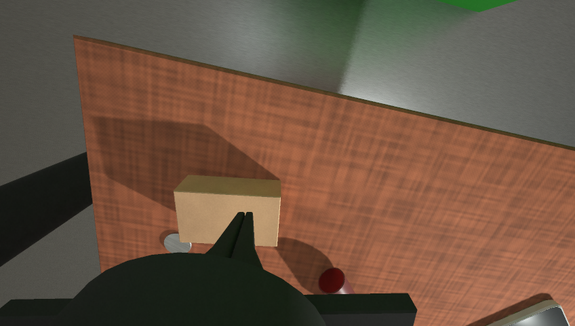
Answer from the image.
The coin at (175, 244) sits one hundred ninety-eight millimetres from the camera.
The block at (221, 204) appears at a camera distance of one hundred fifty-five millimetres.
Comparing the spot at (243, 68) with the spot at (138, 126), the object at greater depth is the spot at (243, 68).
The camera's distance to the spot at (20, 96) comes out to eight hundred thirty-five millimetres.
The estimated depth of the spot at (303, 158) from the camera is one hundred seventy-three millimetres.
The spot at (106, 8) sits seven hundred forty-one millimetres from the camera.
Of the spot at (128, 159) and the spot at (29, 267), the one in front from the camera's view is the spot at (128, 159).
